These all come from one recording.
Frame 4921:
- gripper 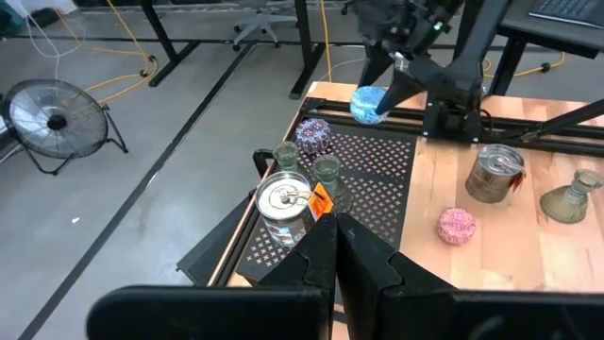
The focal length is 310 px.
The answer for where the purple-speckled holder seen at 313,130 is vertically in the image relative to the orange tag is up.
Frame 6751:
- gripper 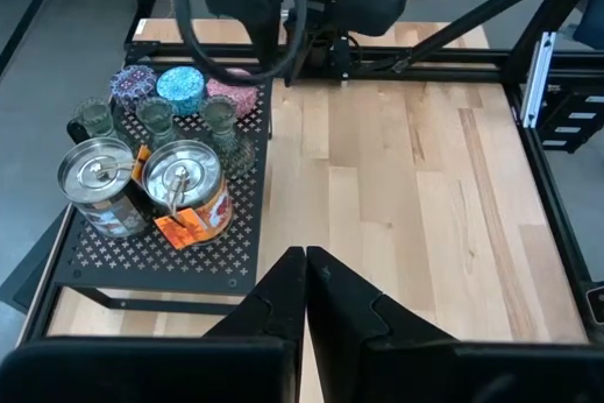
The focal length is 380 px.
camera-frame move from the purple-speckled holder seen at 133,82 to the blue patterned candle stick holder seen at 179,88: 62 mm right, 9 mm down and 4 mm back
